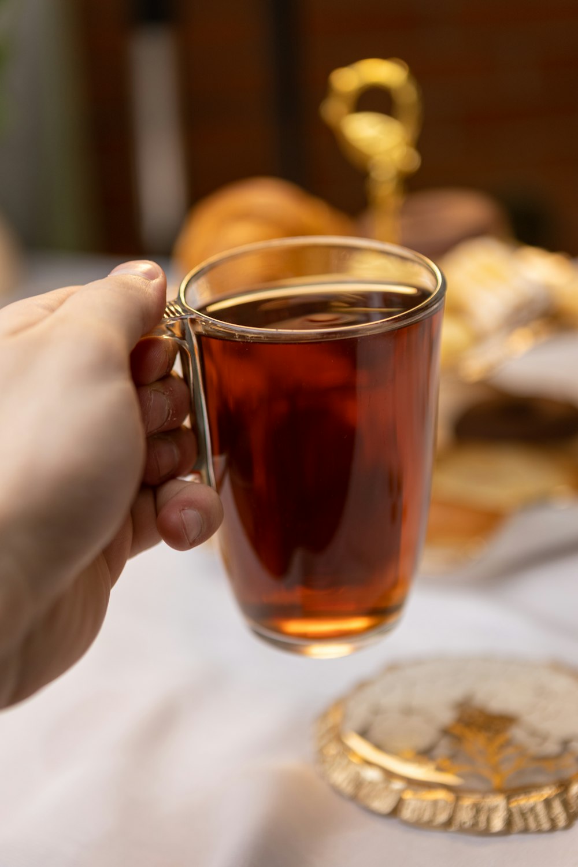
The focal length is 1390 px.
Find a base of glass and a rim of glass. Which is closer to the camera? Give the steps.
Base of glass: at (323, 643), depth ≈ 44.0 cm
Rim of glass: at (311, 334), depth ≈ 39.2 cm
Depths: 39.2 < 44.0
Answer: rim of glass
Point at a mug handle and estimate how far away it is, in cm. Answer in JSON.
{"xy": [193, 379], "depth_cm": 41.4}
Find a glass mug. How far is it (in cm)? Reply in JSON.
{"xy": [315, 428], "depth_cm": 40.8}
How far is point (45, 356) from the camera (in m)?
0.36
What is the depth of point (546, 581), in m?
0.54
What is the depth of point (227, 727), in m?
0.47
